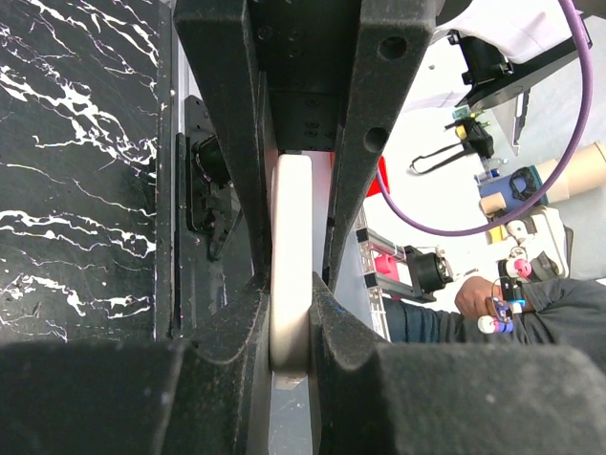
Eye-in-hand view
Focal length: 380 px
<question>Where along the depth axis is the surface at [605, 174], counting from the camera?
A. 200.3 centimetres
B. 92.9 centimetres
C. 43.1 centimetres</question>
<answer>A.</answer>
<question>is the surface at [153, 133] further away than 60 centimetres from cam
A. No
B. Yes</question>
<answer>A.</answer>
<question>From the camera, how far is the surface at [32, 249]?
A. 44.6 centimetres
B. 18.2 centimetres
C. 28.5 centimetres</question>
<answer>C.</answer>
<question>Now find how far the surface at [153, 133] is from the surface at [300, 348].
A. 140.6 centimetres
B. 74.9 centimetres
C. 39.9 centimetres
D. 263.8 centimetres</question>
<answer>C.</answer>
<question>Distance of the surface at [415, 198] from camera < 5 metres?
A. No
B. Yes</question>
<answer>B.</answer>
